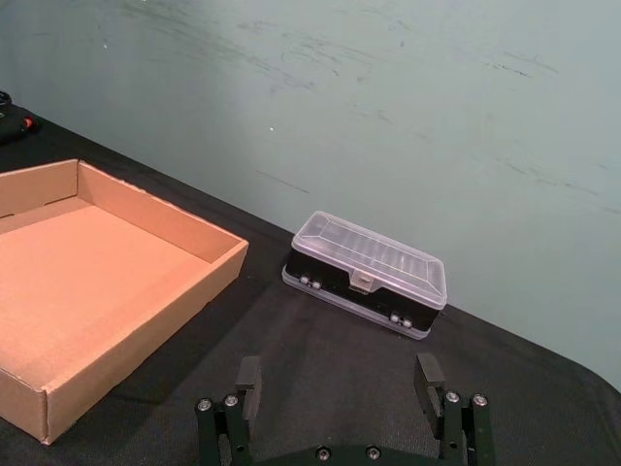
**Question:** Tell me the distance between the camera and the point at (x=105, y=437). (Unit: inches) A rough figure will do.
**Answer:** 8 in

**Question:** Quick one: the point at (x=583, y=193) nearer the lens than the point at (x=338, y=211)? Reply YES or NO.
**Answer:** YES

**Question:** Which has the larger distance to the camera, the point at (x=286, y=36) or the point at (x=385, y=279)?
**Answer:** the point at (x=286, y=36)

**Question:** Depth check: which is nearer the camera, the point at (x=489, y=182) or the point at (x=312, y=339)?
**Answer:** the point at (x=312, y=339)

